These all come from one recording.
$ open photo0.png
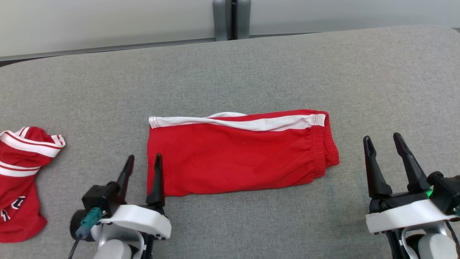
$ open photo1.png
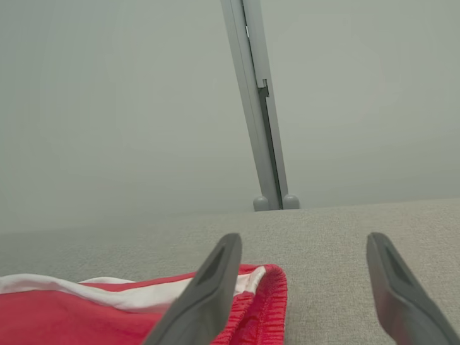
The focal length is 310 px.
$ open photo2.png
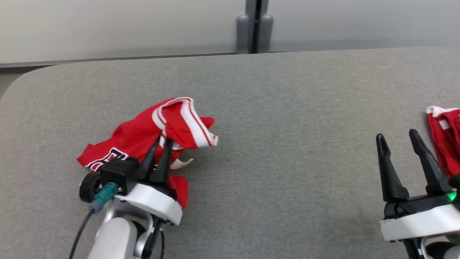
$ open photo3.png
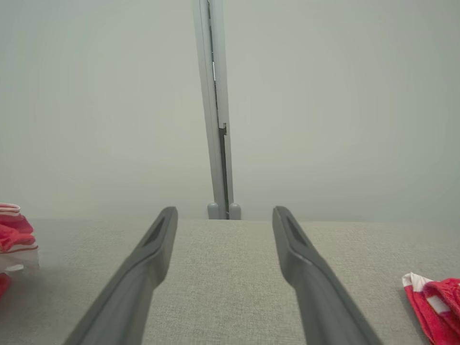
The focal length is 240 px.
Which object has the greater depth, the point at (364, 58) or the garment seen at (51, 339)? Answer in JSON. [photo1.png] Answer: {"estimate": "point at (364, 58)"}
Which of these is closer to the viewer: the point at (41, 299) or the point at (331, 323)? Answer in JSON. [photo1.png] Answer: {"estimate": "point at (331, 323)"}
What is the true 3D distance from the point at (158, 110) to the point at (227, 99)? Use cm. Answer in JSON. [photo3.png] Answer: {"estimate_cm": 20.8}
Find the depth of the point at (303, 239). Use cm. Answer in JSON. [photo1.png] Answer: {"estimate_cm": 33.2}
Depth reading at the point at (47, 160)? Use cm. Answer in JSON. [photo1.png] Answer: {"estimate_cm": 89.4}
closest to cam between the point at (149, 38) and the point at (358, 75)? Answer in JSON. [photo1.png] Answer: {"estimate": "point at (358, 75)"}
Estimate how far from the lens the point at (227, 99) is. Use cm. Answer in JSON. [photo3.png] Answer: {"estimate_cm": 67.3}
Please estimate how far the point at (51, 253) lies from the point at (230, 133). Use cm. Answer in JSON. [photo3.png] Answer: {"estimate_cm": 51.6}
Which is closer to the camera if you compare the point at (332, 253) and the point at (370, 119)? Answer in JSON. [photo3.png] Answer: {"estimate": "point at (332, 253)"}
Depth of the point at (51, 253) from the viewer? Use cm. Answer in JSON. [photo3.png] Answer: {"estimate_cm": 38.6}
